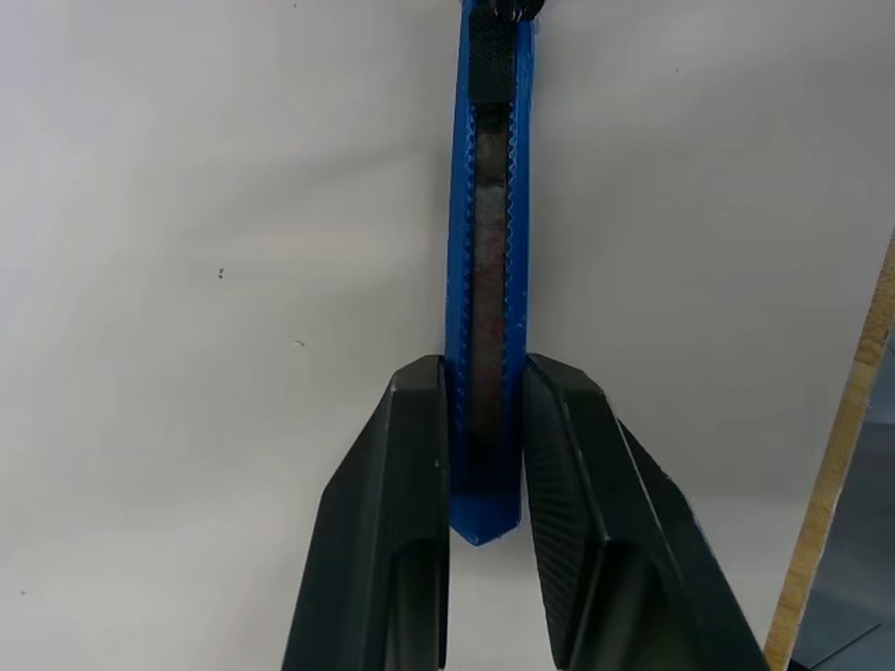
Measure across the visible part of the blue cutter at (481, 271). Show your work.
True size ≈ 1.4 cm
Endpoints: (447, 270), (527, 274)
Apparent size = √((527 − 447)² + (274 − 270)²) = 80 px
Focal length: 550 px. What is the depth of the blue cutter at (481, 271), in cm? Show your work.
Depth = focal length × true size / apparent size = 550 × 1.4 / 80 = 9.6 cm
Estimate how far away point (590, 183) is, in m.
0.100
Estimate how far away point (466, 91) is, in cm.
9.6
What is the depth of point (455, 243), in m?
0.095
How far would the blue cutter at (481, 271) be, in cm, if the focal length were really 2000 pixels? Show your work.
Depth = focal length × true size / apparent size = 2000 × 1.4 / 80 = 35.0 cm
